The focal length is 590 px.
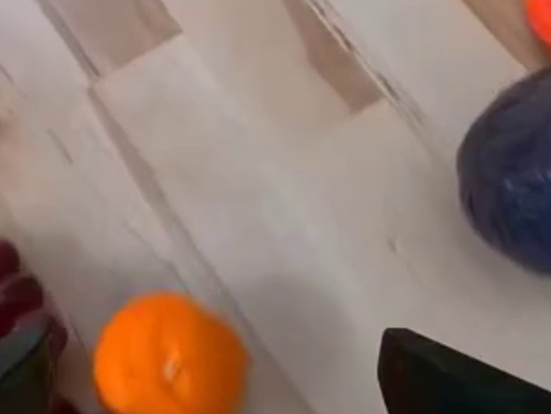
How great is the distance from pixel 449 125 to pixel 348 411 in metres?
0.098

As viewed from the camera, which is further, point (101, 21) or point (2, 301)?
point (101, 21)

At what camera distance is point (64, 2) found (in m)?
0.224

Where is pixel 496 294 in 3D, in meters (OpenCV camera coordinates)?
(0.065, 0.026, 0.189)

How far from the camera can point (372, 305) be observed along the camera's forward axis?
187mm

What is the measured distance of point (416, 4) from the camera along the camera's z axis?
22.3 centimetres

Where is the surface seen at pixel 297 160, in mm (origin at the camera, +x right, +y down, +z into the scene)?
(6, -15, 203)

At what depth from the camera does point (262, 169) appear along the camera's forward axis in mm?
202

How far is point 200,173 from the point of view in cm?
20.1

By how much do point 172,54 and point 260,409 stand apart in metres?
0.127

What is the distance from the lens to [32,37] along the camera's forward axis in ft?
0.718

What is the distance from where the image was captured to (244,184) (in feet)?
0.656

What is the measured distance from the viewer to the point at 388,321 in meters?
0.185

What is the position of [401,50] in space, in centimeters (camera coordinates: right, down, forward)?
(4.2, -5.3, 21.7)

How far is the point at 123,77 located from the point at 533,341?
158mm

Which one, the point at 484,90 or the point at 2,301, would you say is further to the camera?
the point at 484,90

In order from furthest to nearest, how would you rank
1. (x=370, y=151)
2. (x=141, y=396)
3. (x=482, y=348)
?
(x=370, y=151), (x=482, y=348), (x=141, y=396)

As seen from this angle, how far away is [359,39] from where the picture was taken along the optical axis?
219mm

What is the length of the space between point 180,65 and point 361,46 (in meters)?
0.063

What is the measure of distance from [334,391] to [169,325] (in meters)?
0.055

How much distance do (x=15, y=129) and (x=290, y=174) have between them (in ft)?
0.328

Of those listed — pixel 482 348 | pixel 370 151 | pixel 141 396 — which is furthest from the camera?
pixel 370 151
